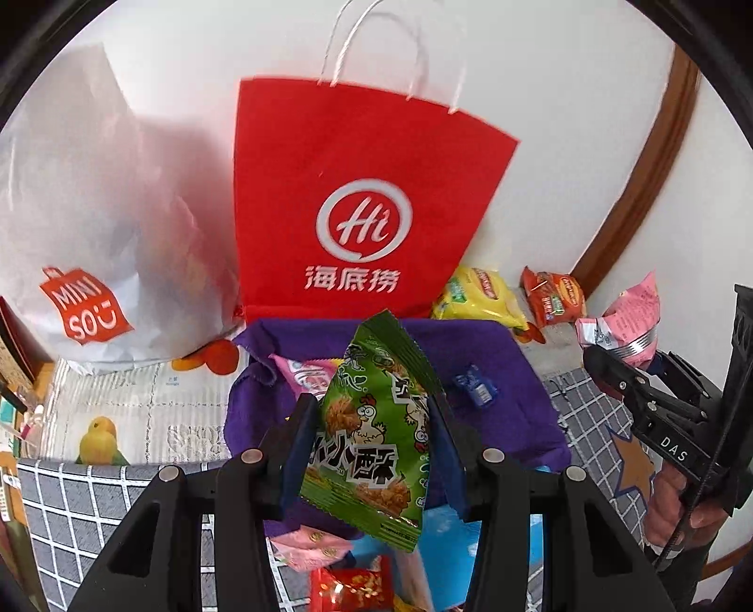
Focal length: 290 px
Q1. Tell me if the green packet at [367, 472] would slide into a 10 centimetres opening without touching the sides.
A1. Yes.

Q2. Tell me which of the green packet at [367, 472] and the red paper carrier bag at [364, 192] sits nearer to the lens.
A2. green packet

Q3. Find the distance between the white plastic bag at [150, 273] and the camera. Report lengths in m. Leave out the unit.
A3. 0.177

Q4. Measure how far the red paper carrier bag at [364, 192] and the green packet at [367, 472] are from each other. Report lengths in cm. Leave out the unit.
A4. 20.4

